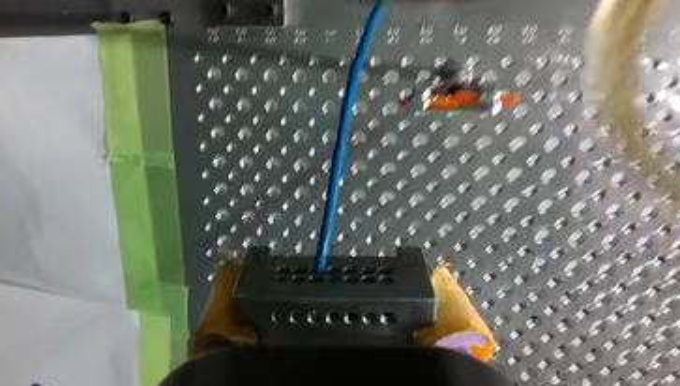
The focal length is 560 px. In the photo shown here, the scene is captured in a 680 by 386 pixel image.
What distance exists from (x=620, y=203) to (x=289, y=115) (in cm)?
21.7

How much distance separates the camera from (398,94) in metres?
0.364

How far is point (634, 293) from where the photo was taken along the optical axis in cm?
36.5

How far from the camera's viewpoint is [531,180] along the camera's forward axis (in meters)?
0.361

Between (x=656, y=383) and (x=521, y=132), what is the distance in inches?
7.64

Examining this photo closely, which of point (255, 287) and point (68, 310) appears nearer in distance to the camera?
point (255, 287)

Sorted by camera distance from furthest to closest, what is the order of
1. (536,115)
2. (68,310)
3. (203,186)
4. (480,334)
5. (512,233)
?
(68,310) > (203,186) > (512,233) > (536,115) > (480,334)

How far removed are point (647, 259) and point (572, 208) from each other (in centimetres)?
5.6

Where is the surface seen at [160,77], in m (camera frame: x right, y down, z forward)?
(-0.125, -0.080, 0.391)

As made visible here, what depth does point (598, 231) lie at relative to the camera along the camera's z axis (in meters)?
0.361

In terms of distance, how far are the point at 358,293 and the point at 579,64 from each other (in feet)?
0.901

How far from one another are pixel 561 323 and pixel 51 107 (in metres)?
0.392

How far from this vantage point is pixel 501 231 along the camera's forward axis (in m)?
0.372

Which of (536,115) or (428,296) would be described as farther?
(536,115)

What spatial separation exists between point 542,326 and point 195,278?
0.250 metres

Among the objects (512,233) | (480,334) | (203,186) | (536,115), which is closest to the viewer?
(480,334)

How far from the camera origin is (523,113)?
1.164 feet

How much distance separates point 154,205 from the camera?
0.415m

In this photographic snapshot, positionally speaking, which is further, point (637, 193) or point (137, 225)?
point (137, 225)

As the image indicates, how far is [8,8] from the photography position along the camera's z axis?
40.8cm

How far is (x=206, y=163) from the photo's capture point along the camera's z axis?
400mm

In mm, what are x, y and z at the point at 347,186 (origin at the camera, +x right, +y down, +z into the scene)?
(5, -4, 384)

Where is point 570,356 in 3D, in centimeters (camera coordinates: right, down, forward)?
(15.5, 11.1, 38.3)
